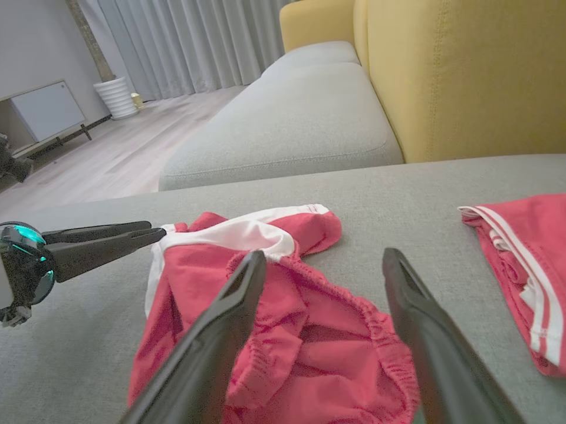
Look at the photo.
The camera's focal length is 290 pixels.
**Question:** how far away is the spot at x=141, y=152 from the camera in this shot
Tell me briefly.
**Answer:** Somewhere near 213.8 cm.

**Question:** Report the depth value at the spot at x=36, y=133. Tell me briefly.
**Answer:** About 231.0 cm.

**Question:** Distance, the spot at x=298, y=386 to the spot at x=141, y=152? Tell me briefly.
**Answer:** Estimated: 226.2 cm.

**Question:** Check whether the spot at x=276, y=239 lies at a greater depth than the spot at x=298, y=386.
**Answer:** Yes.

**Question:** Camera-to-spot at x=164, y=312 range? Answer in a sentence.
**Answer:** The camera is 20.9 cm from the spot at x=164, y=312.

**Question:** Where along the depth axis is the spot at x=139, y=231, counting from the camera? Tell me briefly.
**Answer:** 28.0 cm or so.

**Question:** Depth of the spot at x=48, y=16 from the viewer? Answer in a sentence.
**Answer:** The depth is 286.8 cm.

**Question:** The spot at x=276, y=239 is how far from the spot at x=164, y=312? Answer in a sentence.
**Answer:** It comes to 9.4 cm.

